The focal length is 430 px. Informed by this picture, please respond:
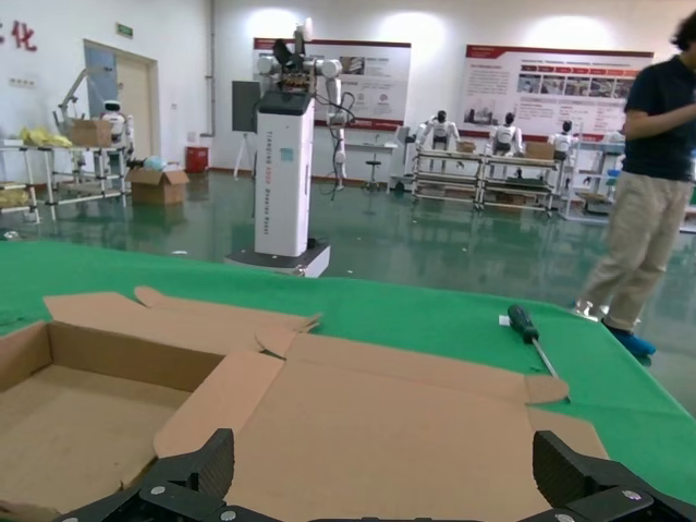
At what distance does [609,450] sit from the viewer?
1.363 ft

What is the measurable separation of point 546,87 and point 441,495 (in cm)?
696.3

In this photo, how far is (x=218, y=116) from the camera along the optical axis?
7.262 m

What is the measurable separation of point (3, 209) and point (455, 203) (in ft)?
17.543

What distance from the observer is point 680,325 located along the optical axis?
2.823 metres

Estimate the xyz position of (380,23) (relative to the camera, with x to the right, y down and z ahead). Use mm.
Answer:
(492, -3570, 6383)

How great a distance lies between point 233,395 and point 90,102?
662.6cm

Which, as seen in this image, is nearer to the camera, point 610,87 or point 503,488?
point 503,488

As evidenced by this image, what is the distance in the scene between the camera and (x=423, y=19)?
6248 millimetres

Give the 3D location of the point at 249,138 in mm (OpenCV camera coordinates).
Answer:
(-1642, -2045, 7164)

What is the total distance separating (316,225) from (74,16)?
4.077 meters

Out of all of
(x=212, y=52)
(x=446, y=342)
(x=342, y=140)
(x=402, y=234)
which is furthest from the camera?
(x=212, y=52)

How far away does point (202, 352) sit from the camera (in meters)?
0.446

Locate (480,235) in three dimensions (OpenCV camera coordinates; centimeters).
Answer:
(145.6, -27.4, 466.7)

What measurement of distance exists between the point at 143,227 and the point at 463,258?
316.6 cm

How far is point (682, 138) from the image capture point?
6.184 ft

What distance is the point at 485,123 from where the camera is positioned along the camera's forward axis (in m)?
6.379

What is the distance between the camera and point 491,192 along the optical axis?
6.104 m

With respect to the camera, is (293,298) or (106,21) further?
(106,21)

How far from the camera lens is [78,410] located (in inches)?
16.22

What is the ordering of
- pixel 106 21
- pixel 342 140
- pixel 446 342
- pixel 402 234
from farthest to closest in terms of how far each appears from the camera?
pixel 106 21 → pixel 402 234 → pixel 342 140 → pixel 446 342

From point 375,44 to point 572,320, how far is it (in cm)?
665.2
